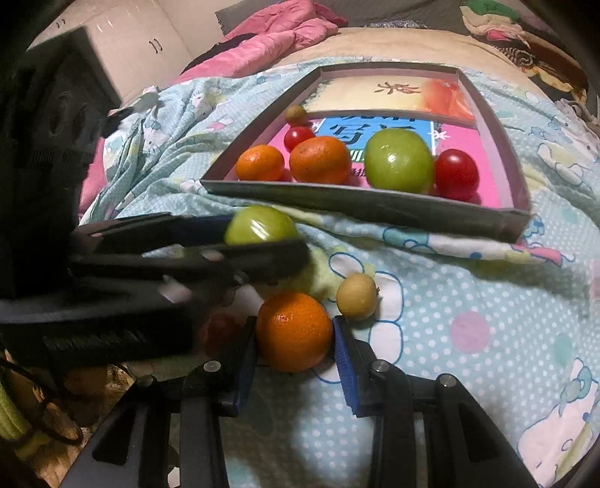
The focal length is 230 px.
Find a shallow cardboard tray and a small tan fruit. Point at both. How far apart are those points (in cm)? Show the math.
Shallow cardboard tray: pixel (375, 204), depth: about 10.8 cm
Small tan fruit: pixel (356, 296), depth: about 10.5 cm
Gap in the image plane: about 4.6 cm
Depth gap = 10.8 - 10.5 = 0.3 cm
Distance = sqrt(gap in the image plane^2 + depth gap^2) = sqrt(4.6^2 + 0.3^2) = 4.6 cm
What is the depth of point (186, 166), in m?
0.266
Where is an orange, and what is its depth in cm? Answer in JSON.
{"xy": [294, 330], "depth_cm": 9.7}
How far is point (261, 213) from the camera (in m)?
0.115
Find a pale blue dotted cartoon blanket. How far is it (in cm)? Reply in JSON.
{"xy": [468, 300], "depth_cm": 9.0}
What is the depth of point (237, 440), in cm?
9.9
